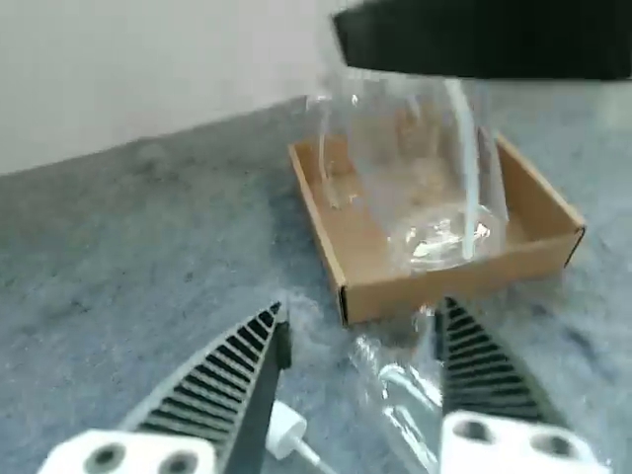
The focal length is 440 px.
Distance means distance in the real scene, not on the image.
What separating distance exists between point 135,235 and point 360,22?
30.5 centimetres

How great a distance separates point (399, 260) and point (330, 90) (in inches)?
4.94

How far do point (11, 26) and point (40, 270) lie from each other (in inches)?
7.78

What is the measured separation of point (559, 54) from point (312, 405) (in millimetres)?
220

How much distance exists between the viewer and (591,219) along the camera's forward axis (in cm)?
31.8

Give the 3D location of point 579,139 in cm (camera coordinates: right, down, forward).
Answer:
(22.6, -8.3, 38.3)

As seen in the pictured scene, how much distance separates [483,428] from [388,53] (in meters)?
0.074

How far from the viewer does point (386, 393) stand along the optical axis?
24.6 cm

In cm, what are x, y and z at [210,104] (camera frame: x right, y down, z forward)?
(-10.5, -13.5, 45.5)

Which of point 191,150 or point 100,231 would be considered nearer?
point 100,231

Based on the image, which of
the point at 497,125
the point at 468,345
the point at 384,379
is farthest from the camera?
the point at 497,125

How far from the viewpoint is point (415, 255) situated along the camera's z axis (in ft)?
1.020

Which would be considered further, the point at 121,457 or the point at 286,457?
the point at 286,457

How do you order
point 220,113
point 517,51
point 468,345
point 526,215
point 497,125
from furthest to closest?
point 220,113, point 497,125, point 526,215, point 468,345, point 517,51

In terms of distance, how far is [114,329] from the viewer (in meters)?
0.295

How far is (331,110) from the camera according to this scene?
0.307 meters

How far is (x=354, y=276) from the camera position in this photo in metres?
0.304

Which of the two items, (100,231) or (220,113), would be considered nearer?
(100,231)

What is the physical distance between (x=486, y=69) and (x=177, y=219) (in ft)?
1.056

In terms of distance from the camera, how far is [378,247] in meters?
0.320

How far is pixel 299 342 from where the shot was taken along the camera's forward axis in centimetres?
27.3

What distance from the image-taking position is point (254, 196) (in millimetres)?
375

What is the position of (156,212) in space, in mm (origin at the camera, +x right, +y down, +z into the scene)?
(-131, -20, 373)
